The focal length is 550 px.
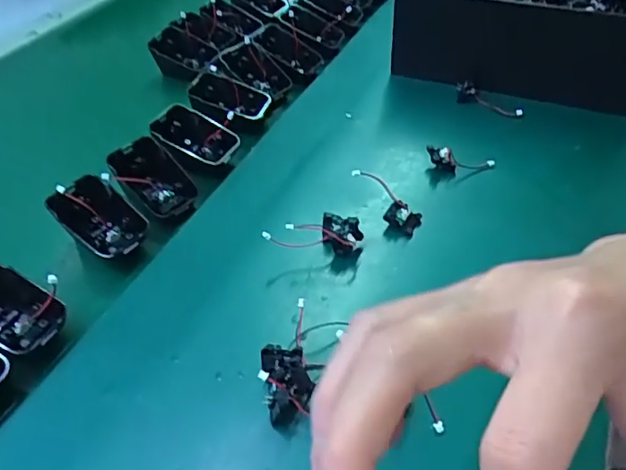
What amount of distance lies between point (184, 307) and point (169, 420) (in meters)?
0.082

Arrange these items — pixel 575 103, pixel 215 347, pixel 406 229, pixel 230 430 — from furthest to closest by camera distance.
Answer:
pixel 575 103
pixel 406 229
pixel 215 347
pixel 230 430

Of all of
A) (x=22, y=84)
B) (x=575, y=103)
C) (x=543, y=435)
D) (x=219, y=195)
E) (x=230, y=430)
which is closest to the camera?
(x=543, y=435)

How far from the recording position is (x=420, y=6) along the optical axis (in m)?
0.510

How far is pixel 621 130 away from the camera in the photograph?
0.462 m

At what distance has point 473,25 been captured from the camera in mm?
497

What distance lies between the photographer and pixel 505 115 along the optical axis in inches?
19.16

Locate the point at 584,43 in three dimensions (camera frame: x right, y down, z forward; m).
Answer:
(0.231, -0.163, 0.466)

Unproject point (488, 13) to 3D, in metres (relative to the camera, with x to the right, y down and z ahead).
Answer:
(0.155, -0.196, 0.484)

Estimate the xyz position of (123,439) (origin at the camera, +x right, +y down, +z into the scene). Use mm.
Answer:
(-104, 112, 301)

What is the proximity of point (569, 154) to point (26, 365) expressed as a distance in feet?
1.408

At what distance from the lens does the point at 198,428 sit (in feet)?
0.982

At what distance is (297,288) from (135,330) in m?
0.108

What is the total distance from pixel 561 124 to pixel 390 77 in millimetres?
170

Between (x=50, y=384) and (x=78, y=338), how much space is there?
0.108 feet

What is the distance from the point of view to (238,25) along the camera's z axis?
668mm

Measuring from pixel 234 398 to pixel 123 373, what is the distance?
0.075m

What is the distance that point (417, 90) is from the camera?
0.541 m

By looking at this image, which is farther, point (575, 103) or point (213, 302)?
point (575, 103)

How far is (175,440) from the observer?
296mm

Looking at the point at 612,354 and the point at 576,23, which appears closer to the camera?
the point at 612,354

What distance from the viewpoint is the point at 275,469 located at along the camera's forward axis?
27.7 centimetres

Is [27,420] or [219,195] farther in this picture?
[219,195]
